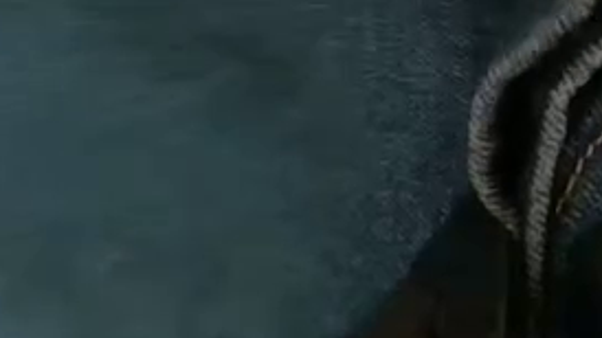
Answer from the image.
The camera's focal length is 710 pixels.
More than 10 cm between the camera and pixel (113, 150)?
Answer: Yes
Need to know how much deeper pixel (53, 288) is than pixel (581, 167).
Answer: 6.7 cm
How much further away from here is pixel (82, 192) than the stitched hem at (576, 176)?
Answer: 5.9 cm
depth of pixel (385, 148)
Answer: 12.6 cm
Are the camera and pixel (264, 262) separated by more than 20 cm?
Answer: No
At what distance from the camera does pixel (471, 249) appear?
Answer: 8.1 cm
